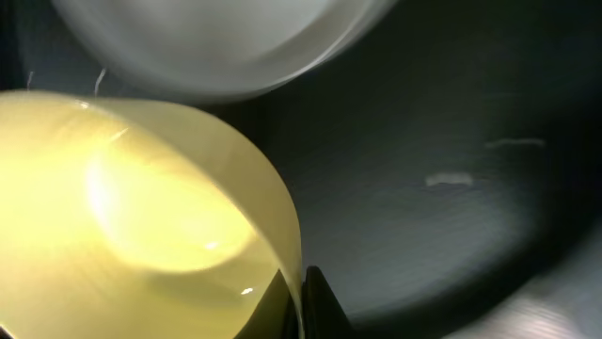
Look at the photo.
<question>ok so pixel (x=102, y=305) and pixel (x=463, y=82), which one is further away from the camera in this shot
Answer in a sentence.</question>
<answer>Pixel (x=463, y=82) is further away.</answer>
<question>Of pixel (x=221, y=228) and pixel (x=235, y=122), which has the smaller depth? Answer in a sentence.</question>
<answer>That's pixel (x=221, y=228).</answer>
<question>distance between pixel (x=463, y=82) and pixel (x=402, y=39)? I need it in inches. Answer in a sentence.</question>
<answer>My estimate is 1.5 inches.</answer>
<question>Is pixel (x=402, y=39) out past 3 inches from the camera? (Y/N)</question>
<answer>Y.</answer>
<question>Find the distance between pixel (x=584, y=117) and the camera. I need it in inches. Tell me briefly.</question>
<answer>5.9 inches from the camera.</answer>
